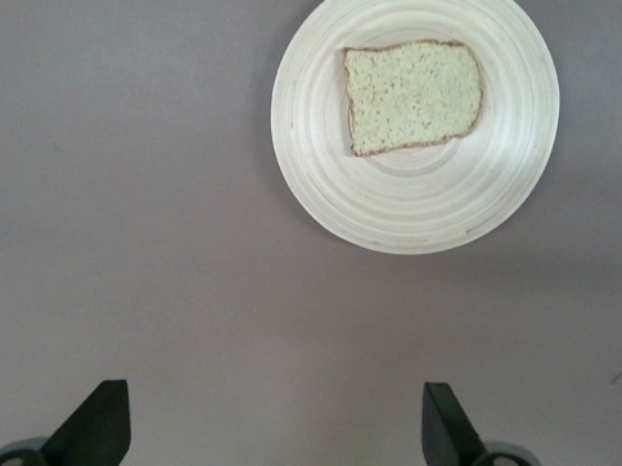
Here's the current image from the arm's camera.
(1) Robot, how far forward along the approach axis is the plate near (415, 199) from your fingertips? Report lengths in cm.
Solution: About 41.4 centimeters, forward only.
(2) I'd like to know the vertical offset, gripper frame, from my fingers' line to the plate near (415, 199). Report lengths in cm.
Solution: It's 5.4 centimeters up.
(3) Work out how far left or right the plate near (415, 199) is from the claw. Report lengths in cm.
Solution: Maybe 13.4 centimeters to the right.
